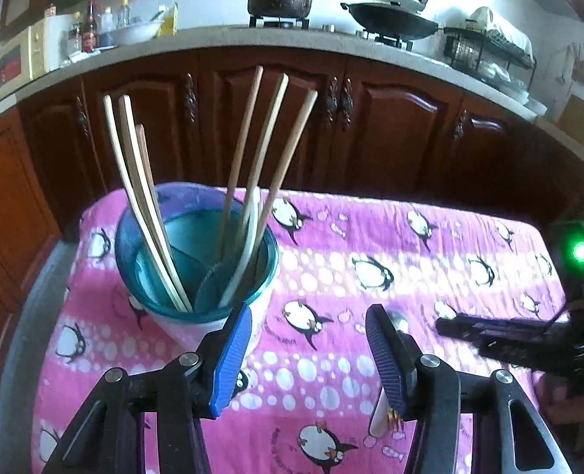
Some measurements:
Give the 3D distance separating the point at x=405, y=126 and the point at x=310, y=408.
31.3in.

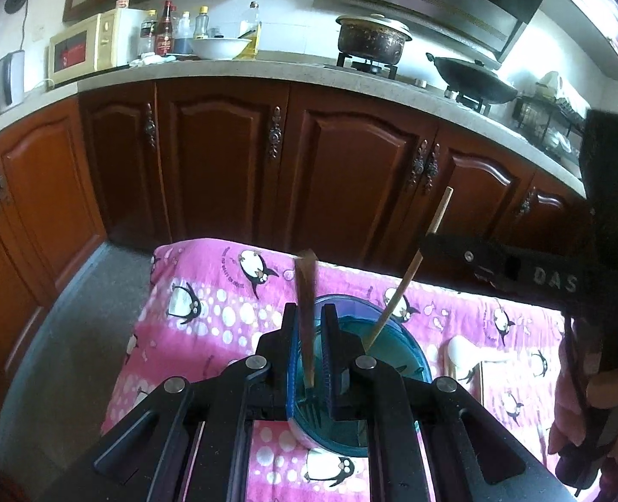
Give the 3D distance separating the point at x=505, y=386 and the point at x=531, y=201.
27.9in.

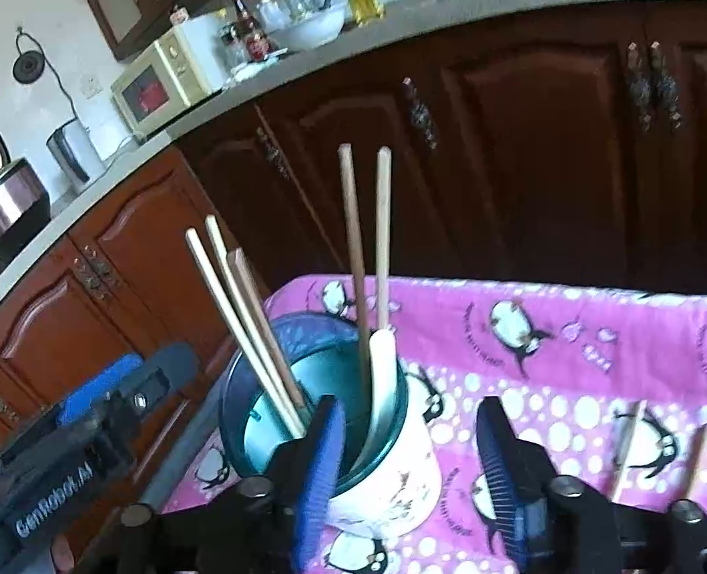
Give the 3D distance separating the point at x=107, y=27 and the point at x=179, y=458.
67.0in.

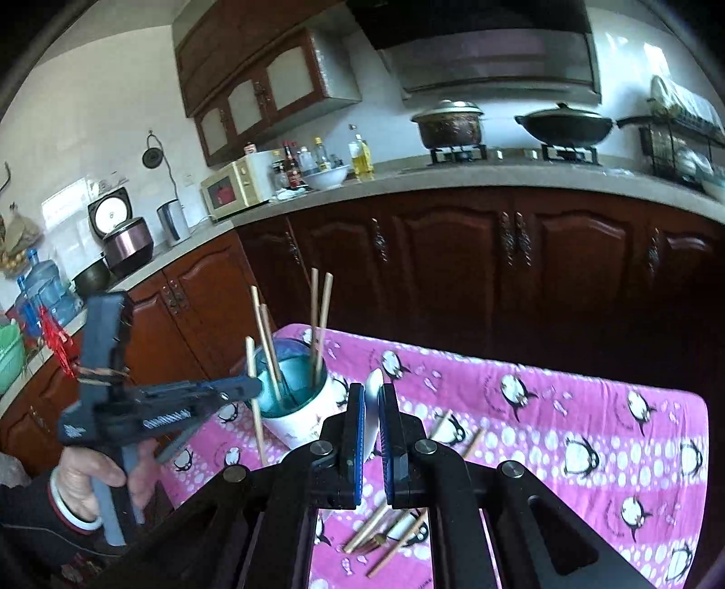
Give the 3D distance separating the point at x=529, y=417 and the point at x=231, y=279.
51.9in.

